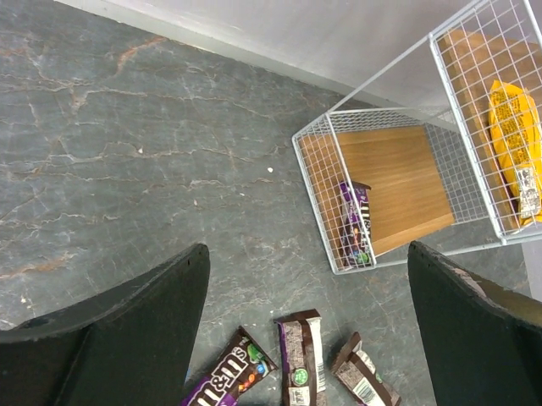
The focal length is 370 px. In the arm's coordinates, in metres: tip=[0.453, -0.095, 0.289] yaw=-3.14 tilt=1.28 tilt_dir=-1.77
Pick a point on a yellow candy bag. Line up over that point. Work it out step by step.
Yellow candy bag: pixel (516, 131)
Where the gripper would land: (157, 298)
Gap right in the picture ≈ 0.198 m
Gap up in the picture ≈ 0.118 m
Picture right, in the arm's axes = (cos(yaw), sin(yaw)) = (cos(-3.14), sin(-3.14)) = (-1.000, -0.002)
Picture up, in the arm's axes = (-sin(yaw), cos(yaw)) = (0.002, -1.000)
Move = gap right * picture right + gap up * picture up = 0.198 * (-1.000, -0.002) + 0.118 * (0.002, -1.000) = (-0.198, -0.118) m
Goal = tip + move = (0.453, -0.095) + (-0.198, -0.118) = (0.255, -0.213) m
Distance to move = sqrt((-0.198)^2 + (-0.118)^2) = 0.230 m
Lined up before moving (within 0.02 m)? 0.230 >= 0.02, so no
